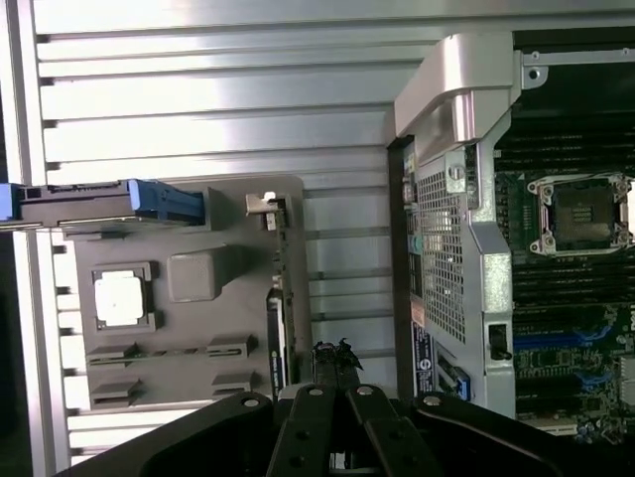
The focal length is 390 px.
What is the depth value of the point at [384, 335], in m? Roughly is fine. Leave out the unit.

0.38

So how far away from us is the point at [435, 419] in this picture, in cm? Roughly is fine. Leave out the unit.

10

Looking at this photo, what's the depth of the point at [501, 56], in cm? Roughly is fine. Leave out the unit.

21

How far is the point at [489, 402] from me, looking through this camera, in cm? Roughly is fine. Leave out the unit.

21

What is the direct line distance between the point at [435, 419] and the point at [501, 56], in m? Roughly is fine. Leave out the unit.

0.19

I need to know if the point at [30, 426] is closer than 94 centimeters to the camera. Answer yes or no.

yes

